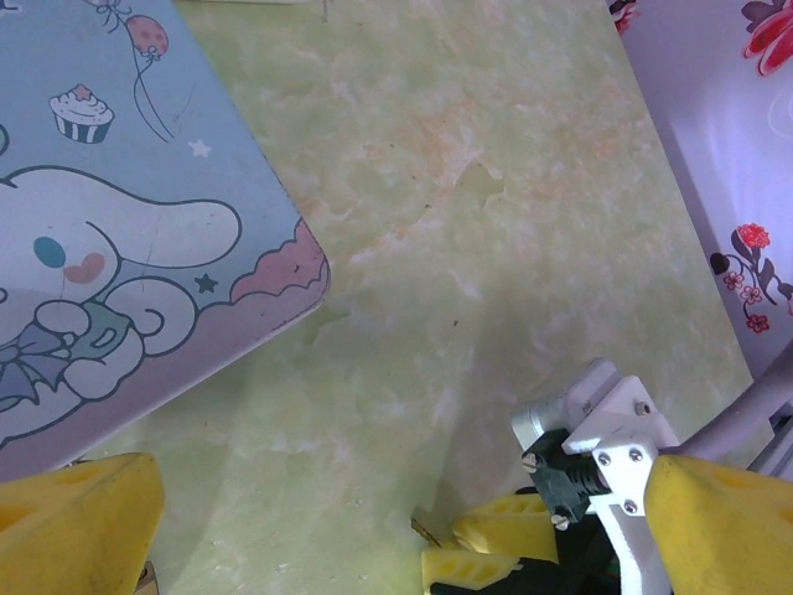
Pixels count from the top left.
Question: What's the image-vertical offset of the cartoon-print tin at (124, 247) from the gripper's line in the wrist camera?
Answer: Up: 22 mm

Question: Does the end effector have to travel left to line up with the cartoon-print tin at (124, 247)? True or false?
Answer: True

Question: How much more forward travel do the fingers need to be level with the cartoon-print tin at (124, 247)?
Answer: Approximately 48 mm

